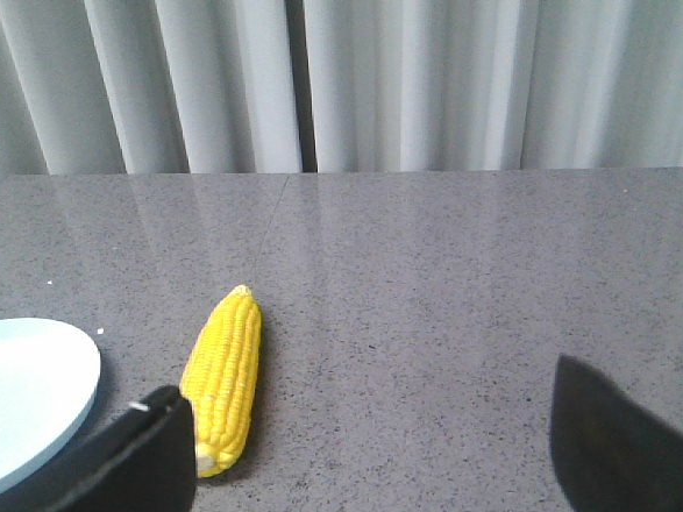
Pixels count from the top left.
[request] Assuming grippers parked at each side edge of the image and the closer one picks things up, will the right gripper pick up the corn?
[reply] no
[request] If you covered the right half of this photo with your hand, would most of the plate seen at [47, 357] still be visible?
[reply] yes
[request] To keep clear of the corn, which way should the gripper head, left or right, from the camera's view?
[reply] right
